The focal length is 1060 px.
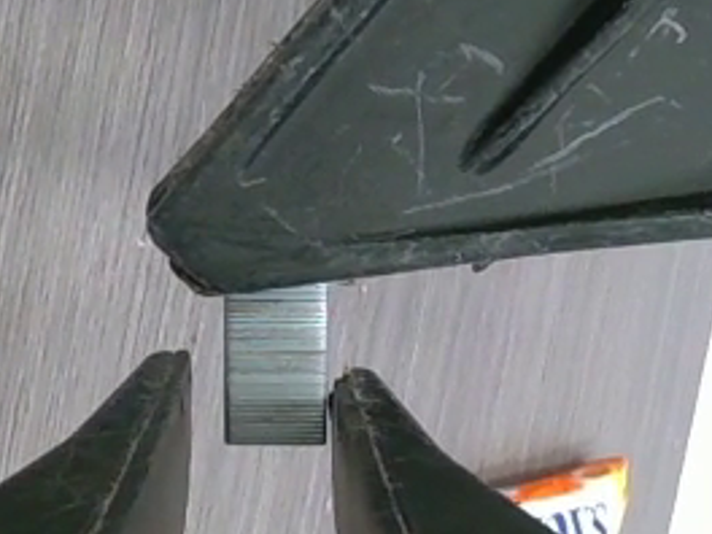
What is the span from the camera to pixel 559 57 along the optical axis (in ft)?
0.377

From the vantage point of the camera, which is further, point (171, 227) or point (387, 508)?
point (171, 227)

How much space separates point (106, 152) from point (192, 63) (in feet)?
0.113

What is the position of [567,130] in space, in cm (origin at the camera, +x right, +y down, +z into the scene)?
(2.3, -1.5, 11.8)

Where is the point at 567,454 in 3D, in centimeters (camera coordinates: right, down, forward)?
(9.3, 8.3, 47.8)

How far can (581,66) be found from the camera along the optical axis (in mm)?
113

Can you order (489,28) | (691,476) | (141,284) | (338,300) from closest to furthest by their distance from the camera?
(489,28)
(141,284)
(338,300)
(691,476)

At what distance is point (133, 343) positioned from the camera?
261mm

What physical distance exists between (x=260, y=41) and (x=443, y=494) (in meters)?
0.203

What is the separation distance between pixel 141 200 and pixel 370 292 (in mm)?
104

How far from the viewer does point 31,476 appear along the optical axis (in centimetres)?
9.8

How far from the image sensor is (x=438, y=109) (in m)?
0.116

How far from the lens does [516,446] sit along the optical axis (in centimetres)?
43.6

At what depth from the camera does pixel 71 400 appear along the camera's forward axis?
0.248 metres

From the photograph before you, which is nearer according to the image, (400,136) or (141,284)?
(400,136)

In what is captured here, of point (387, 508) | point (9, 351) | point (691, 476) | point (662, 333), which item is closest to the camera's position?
point (387, 508)

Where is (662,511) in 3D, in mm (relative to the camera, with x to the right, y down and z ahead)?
(166, 133, 588)

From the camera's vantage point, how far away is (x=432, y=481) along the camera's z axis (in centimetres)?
9.9

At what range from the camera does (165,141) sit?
0.258 meters

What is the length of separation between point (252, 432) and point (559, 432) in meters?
0.353

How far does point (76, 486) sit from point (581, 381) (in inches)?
15.84
